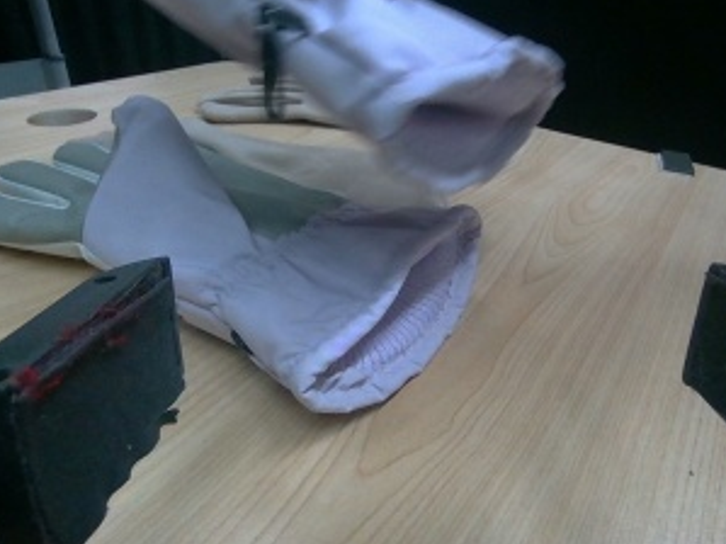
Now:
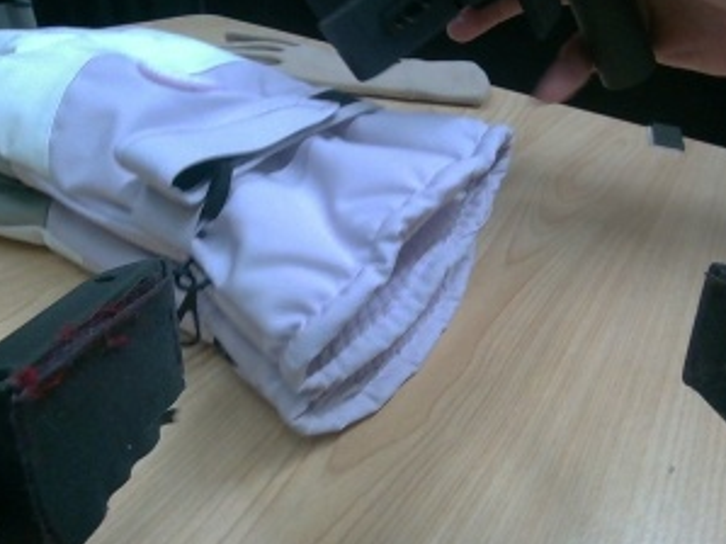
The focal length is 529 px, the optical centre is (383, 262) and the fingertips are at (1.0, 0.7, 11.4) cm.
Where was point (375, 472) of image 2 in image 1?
[401, 475]
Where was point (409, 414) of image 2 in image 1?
[432, 422]
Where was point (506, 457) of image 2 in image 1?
[528, 461]
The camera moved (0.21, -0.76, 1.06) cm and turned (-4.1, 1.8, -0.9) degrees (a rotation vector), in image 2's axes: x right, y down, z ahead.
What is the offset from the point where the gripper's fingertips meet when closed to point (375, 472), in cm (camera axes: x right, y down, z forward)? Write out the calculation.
Match in image 1: (401, 475)
Lens distortion: small
Without the rotation = (401, 475) rotated by (4.1, -1.8, 0.9) degrees = (381, 432)
Shift in y = 432 - 472 = -40 px
Pixels from centre = 432 - 262 = 170 px
Depth = (focal length * move down - pixels from centre * move ahead) / shift = (529 * (-0.76) - 170 * 1.06) / (-40) = (-402.04 - 180.2) / (-40) = -582.24 / (-40) = 14.6 cm
Right of the camera = (x - centre x) * depth / focal length = (375 - 383) * 14.6 / 529 = -0.2 cm
Down from the camera = (y - centre y) * depth / focal length = (472 - 262) * 14.6 / 529 = 5.8 cm
Offset = (right, down, depth) - fingertips = (-0.2, 5.8, 14.6) - (1.0, 0.7, 11.4) = (-1.2, 5.1, 3.2) cm
Between the fingers? no
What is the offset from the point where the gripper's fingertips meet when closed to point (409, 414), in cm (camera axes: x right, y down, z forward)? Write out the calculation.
Match in image 1: (432, 422)
Lens distortion: small
Without the rotation = (432, 422) rotated by (4.1, -1.8, 0.9) degrees = (412, 382)
Shift in y = 382 - 414 = -32 px
Pixels from centre = 382 - 262 = 120 px
Depth = (focal length * move down - pixels from centre * move ahead) / shift = (529 * (-0.76) - 120 * 1.06) / (-32) = (-402.04 - 127.2) / (-32) = -529.24 / (-32) = 16.5 cm
Right of the camera = (x - centre x) * depth / focal length = (409 - 383) * 16.5 / 529 = 0.8 cm
Down from the camera = (y - centre y) * depth / focal length = (414 - 262) * 16.5 / 529 = 4.7 cm
Offset = (right, down, depth) - fingertips = (0.8, 4.7, 16.5) - (1.0, 0.7, 11.4) = (-0.2, 4.0, 5.1) cm
Between the fingers? no
